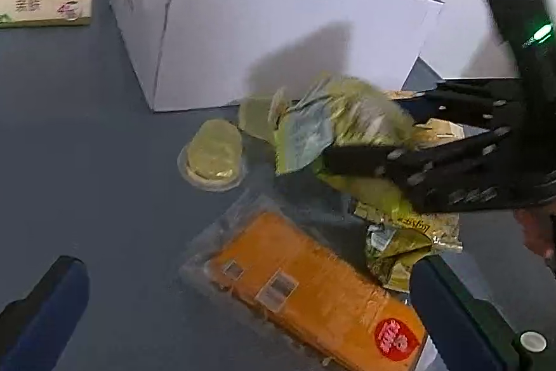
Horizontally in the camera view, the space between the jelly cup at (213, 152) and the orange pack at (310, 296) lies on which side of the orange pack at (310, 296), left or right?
left
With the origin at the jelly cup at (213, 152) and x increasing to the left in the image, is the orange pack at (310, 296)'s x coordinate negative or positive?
negative
